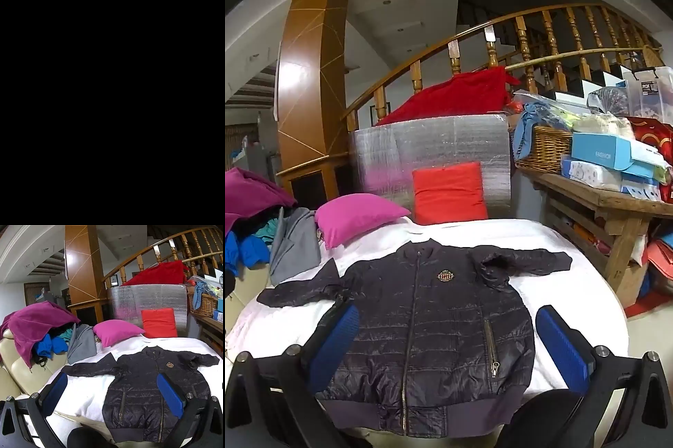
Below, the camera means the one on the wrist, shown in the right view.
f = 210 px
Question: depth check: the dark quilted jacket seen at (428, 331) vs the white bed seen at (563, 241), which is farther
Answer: the white bed

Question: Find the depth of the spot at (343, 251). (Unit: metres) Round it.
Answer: 0.86 m

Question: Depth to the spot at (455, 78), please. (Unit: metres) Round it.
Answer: 1.09 m

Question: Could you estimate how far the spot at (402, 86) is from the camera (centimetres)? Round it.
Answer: 298 cm

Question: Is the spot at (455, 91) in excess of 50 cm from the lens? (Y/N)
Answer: Y

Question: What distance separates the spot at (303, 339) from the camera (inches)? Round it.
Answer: 15 in

